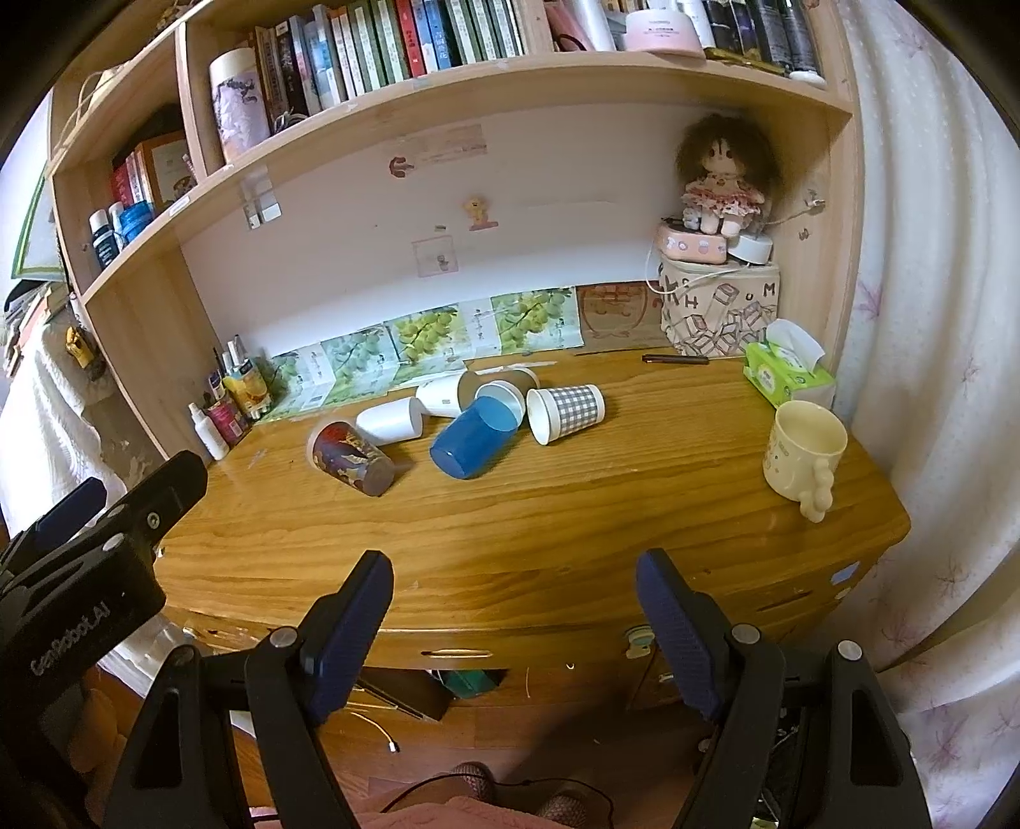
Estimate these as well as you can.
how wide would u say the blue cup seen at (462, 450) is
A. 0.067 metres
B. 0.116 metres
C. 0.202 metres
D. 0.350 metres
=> A
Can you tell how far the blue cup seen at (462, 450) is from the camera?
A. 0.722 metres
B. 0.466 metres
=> B
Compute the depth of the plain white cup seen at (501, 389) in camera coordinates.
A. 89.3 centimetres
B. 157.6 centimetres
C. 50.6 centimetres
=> C
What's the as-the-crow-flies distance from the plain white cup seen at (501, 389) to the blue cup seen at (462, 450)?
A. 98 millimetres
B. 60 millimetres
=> A
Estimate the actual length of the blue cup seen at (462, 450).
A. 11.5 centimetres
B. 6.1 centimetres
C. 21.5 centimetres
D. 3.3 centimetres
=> A
